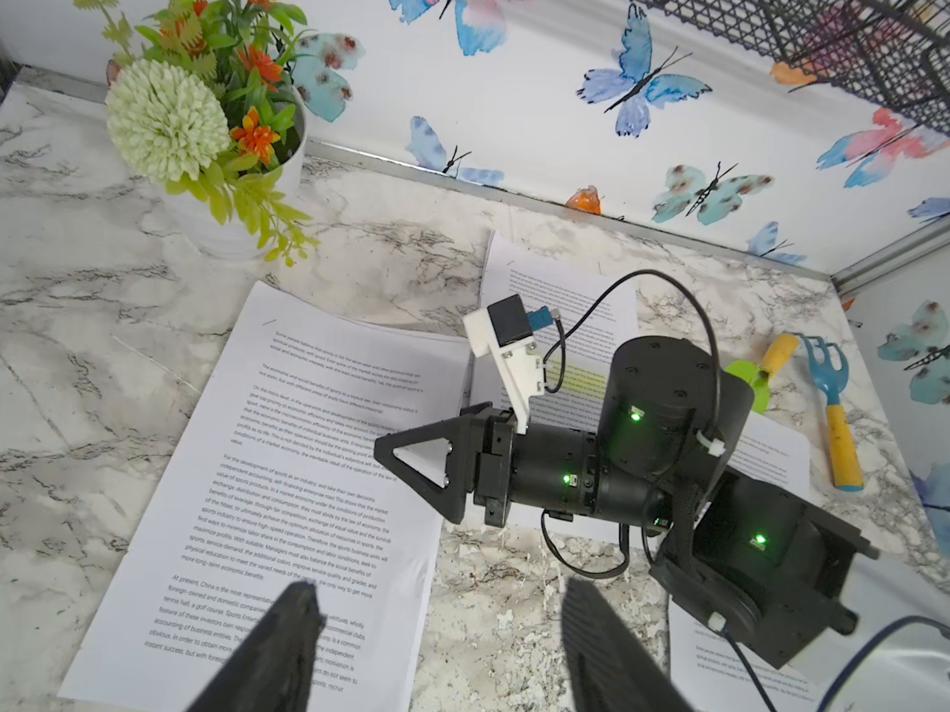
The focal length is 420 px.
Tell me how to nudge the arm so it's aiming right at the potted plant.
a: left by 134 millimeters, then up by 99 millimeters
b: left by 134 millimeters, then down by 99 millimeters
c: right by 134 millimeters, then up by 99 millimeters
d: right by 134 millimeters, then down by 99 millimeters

a

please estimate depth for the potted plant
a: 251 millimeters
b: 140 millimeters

a

